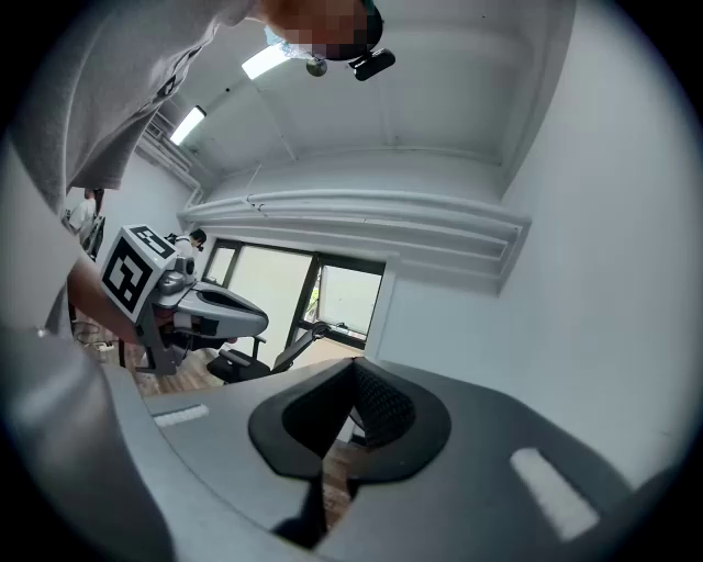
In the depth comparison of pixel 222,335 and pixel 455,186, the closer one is pixel 222,335.
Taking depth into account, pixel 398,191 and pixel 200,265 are 339.8 cm apart.
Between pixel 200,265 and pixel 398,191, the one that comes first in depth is pixel 398,191.
